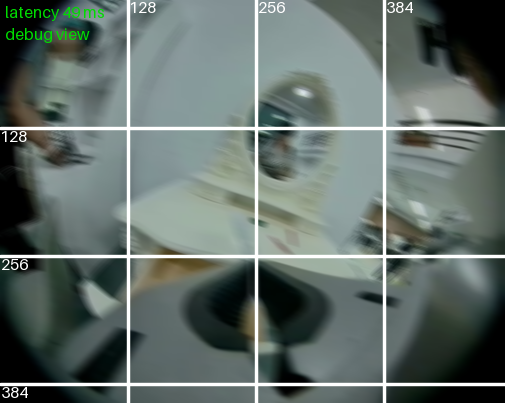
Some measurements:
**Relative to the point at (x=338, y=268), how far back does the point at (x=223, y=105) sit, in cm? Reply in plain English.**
The point at (x=223, y=105) is 11.5 centimeters farther back.

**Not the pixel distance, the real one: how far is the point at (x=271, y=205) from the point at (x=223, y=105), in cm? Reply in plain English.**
Estimated: 57.8 centimeters.

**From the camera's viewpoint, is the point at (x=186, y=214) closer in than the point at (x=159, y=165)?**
yes

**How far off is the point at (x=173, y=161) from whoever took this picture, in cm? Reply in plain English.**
It's roughly 62.1 centimeters from the lens.

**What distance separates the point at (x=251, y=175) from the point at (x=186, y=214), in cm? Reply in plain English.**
I'd say 38.0 centimeters.

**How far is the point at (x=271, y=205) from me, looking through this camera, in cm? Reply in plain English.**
56.4 centimeters.

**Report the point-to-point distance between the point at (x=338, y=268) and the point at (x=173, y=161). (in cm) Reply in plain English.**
~101.4 centimeters

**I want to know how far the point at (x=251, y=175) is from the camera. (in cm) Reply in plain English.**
Approximately 62.1 centimeters.

